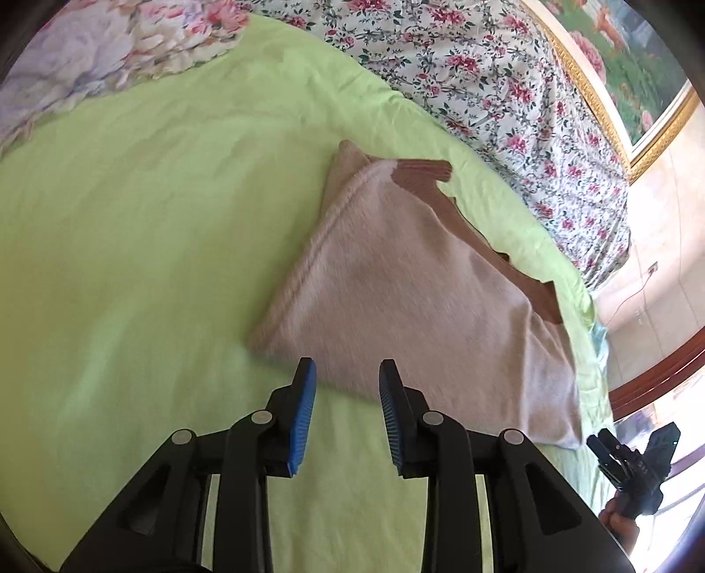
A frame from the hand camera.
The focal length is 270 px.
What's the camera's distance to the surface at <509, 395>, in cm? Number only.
22.1
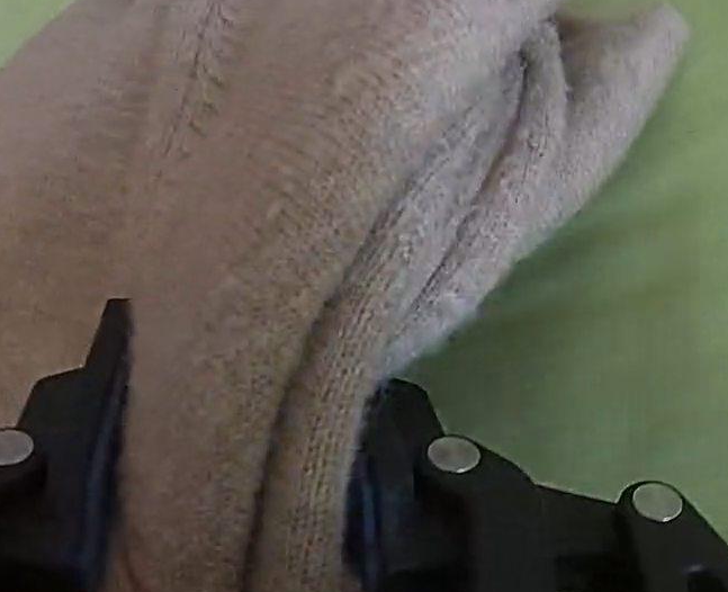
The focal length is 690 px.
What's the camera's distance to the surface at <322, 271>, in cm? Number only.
9.2
